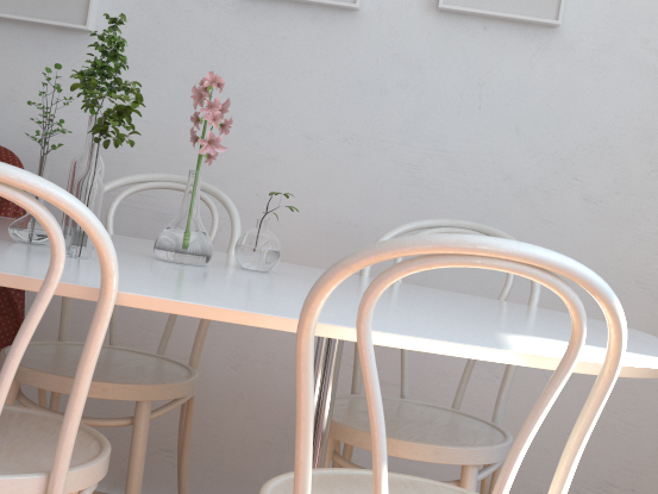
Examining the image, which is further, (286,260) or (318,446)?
(286,260)

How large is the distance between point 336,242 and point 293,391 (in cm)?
40

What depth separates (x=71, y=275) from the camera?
4.76 ft

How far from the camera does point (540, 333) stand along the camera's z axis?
1.63m

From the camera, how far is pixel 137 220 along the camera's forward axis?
110 inches

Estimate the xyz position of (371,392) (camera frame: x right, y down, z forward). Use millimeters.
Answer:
(50, 168, 1233)

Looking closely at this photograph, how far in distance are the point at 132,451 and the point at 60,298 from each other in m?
0.86

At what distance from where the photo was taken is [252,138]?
2.75m

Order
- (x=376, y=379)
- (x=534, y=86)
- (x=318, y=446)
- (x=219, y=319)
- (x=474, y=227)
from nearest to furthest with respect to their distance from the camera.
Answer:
(x=376, y=379), (x=219, y=319), (x=318, y=446), (x=474, y=227), (x=534, y=86)

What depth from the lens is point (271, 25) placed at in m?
2.74

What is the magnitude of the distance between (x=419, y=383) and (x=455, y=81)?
785mm

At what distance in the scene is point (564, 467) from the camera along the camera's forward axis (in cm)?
132

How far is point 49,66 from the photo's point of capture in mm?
2800

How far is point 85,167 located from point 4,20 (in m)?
1.16

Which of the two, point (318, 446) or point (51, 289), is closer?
point (51, 289)

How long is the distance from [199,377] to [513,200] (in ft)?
3.09

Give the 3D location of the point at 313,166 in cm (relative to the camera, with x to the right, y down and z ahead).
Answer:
(-4, -21, 274)

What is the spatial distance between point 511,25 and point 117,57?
47.6 inches

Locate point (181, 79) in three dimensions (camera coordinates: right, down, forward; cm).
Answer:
(-39, -44, 277)

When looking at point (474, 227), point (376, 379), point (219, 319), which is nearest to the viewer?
point (376, 379)

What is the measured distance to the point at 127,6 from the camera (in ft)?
9.10

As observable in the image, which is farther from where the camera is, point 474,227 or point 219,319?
point 474,227

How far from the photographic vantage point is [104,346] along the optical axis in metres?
2.40
